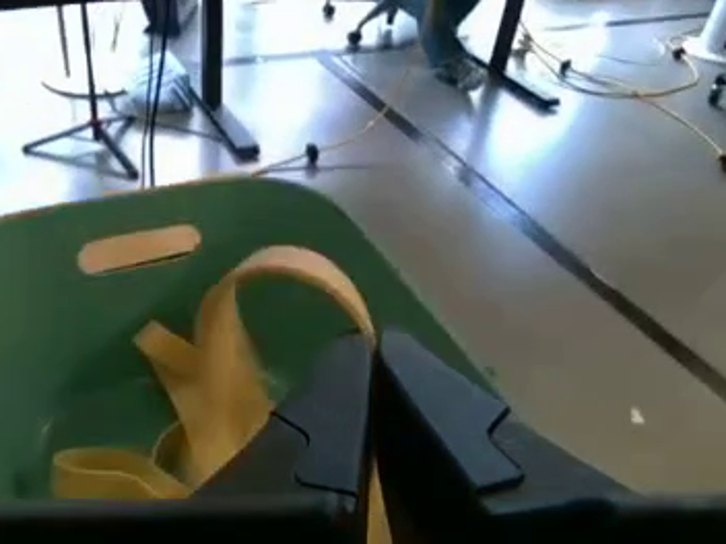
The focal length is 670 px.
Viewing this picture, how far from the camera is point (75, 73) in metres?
2.496

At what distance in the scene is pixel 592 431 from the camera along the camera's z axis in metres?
1.573

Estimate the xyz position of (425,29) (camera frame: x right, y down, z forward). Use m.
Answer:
(0.271, -1.059, 2.905)

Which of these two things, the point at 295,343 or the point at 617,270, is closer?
the point at 295,343

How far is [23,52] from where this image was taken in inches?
102.14

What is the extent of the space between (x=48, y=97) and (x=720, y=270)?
2.341m

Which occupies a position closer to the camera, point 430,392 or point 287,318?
point 430,392

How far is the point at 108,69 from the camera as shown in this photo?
255.5 cm

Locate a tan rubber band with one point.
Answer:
(229, 351)

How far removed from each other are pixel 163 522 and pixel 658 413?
1782 mm

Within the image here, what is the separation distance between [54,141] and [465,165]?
1.416 meters

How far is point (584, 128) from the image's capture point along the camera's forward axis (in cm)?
279.3

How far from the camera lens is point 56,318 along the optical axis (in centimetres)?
31.2

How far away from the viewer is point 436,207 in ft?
7.224

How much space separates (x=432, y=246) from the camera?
2.039m

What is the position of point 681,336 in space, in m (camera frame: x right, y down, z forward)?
(0.852, 0.173, 1.869)

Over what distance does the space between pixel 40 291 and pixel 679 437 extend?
160.0 cm

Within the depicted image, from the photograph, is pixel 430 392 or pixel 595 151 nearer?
pixel 430 392
